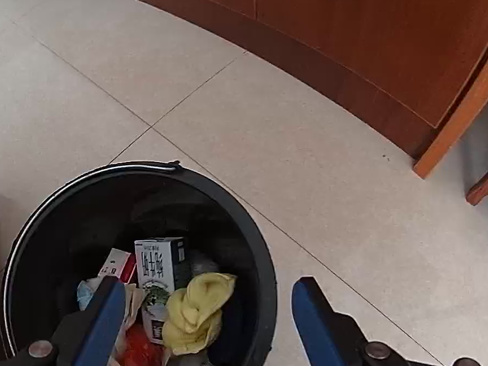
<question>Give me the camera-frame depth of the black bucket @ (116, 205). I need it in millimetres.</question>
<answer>339 millimetres</answer>
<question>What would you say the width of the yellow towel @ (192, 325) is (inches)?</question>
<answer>2.3 inches</answer>
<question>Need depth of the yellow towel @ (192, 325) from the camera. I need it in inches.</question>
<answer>12.3 inches</answer>
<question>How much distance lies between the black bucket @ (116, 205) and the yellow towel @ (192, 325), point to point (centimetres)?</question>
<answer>14.5 centimetres</answer>
